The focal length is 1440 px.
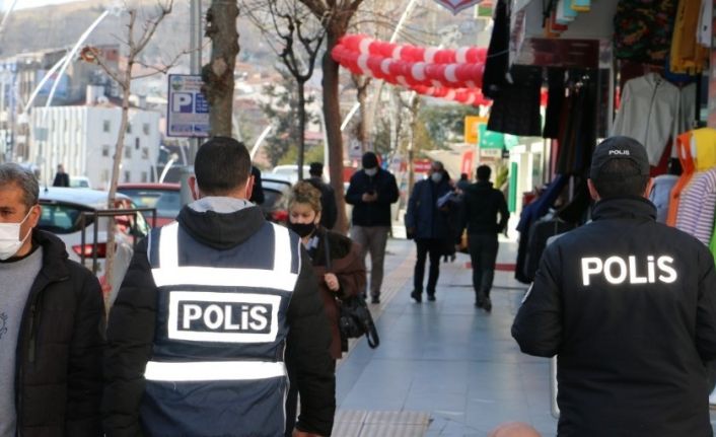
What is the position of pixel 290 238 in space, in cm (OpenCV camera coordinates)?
(-21, 6, 437)

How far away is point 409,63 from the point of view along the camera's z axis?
70.9ft

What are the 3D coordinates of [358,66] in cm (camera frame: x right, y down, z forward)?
(1, -236, 2231)

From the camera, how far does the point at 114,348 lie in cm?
420

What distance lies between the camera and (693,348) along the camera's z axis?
4.38 m

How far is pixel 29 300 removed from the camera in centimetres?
459

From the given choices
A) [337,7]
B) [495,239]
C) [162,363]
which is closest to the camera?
[162,363]

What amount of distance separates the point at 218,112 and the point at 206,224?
9.57 meters

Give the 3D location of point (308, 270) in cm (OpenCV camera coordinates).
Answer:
(-15, 16, 439)

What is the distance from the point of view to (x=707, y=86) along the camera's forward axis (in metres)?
11.1

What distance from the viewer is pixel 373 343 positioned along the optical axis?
26.9ft

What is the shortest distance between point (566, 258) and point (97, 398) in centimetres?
161

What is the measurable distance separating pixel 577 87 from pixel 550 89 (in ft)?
3.41

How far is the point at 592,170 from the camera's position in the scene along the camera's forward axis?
4.62m

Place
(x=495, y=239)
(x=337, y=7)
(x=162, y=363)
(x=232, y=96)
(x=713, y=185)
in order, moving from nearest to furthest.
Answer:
(x=162, y=363)
(x=713, y=185)
(x=232, y=96)
(x=495, y=239)
(x=337, y=7)

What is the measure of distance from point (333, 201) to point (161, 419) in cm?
1225

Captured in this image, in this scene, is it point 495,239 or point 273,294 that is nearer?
point 273,294

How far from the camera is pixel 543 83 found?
17797 millimetres

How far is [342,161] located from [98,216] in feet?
45.1

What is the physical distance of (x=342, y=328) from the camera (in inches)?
291

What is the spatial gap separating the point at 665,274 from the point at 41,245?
2036 millimetres

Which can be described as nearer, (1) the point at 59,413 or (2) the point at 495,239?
(1) the point at 59,413

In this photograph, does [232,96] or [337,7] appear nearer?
[232,96]
